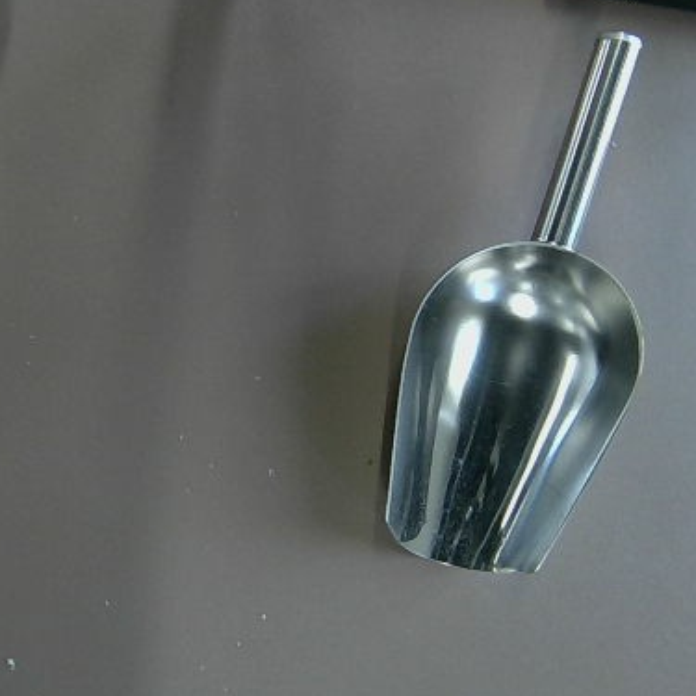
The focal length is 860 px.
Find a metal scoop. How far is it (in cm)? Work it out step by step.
Position in the image: (524, 344)
Endpoints: (457, 265), (640, 346)
Size in the image = sqrt((640 - 457)**2 + (346 - 265)**2) = 200 px
Real size ~ 8.3 cm
Distance = focal length * real size / size in the image = 860 * 8.3 / 200 = 35.7 cm
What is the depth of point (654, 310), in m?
0.40
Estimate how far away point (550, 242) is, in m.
0.36
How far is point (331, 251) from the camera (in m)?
0.40
